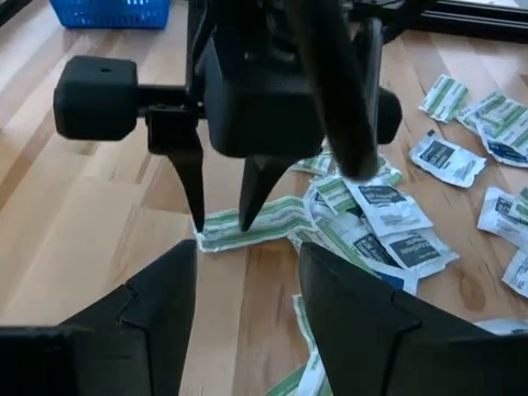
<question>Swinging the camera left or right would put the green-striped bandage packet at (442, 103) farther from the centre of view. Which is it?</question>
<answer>Left</answer>
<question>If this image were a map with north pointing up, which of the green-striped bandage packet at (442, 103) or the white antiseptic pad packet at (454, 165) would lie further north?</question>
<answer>The green-striped bandage packet</answer>
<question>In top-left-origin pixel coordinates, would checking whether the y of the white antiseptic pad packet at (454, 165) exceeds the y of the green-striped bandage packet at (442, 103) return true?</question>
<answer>Yes</answer>
